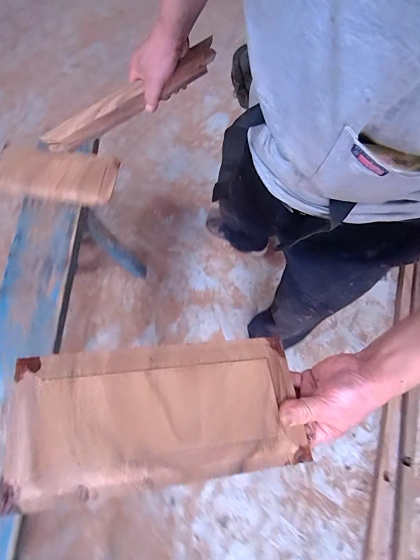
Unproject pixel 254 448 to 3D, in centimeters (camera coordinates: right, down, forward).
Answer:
(4.6, 17.4, 34.1)

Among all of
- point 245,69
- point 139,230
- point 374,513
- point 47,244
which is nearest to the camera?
point 245,69

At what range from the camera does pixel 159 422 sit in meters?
0.330

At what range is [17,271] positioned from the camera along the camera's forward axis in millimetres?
724

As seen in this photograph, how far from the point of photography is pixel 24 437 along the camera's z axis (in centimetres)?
30.7

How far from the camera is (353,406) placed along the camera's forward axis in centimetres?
35.1

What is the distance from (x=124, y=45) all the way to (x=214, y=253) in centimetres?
124.7

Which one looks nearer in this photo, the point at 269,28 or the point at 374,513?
the point at 269,28

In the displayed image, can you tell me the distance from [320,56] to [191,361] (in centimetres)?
29.9

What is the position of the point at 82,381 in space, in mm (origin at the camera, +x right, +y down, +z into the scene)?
(-130, 104, 337)

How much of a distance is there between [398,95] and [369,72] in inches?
0.85

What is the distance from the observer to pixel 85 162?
2.710 feet

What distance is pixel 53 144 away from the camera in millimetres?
541

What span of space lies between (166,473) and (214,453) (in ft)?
0.164

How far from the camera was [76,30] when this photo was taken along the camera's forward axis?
1743mm

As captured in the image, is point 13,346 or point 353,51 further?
point 13,346

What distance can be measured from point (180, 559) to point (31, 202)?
1.054 metres

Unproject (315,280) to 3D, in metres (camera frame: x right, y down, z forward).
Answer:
(0.190, 0.001, 0.593)

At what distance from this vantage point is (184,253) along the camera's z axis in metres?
1.286

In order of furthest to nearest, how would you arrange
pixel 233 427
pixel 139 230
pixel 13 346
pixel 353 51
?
pixel 139 230
pixel 13 346
pixel 233 427
pixel 353 51

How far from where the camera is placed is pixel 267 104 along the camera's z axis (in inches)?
12.18

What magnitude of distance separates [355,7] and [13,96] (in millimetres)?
1782

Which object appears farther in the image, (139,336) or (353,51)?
(139,336)
